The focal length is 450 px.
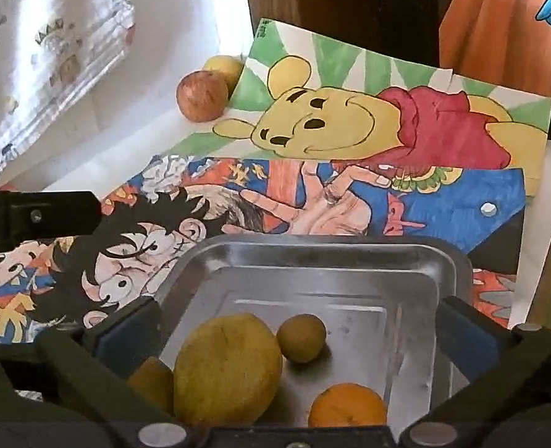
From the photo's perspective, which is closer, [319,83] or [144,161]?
[144,161]

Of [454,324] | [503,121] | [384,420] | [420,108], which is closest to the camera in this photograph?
[454,324]

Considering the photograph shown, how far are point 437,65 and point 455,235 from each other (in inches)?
20.17

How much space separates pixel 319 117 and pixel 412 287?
11.32 inches

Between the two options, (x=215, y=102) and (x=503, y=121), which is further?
(x=215, y=102)

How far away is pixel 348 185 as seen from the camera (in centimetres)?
35.9

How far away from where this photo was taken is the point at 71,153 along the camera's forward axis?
50.8cm

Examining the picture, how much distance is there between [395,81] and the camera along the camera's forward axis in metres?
0.522

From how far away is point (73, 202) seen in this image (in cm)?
18.0

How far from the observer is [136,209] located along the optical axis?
0.427 m

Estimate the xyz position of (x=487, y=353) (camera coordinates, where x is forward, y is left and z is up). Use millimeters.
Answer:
(96, -49, -31)

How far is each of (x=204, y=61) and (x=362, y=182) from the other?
378 millimetres

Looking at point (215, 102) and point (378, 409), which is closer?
point (378, 409)

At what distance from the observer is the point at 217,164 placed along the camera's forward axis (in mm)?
440

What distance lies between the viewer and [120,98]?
1.773 ft

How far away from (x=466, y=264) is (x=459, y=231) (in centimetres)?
3.4

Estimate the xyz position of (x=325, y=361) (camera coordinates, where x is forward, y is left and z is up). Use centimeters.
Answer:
(25.8, -2.8, -7.9)

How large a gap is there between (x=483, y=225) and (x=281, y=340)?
153 mm

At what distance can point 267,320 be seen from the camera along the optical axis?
292 millimetres

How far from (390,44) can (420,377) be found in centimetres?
63.6

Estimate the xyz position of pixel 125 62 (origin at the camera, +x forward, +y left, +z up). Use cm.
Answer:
(52.6, 18.7, 19.6)

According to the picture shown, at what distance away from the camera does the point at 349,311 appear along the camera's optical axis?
282mm

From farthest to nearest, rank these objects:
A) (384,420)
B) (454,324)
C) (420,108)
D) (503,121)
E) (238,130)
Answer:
(238,130)
(420,108)
(503,121)
(384,420)
(454,324)
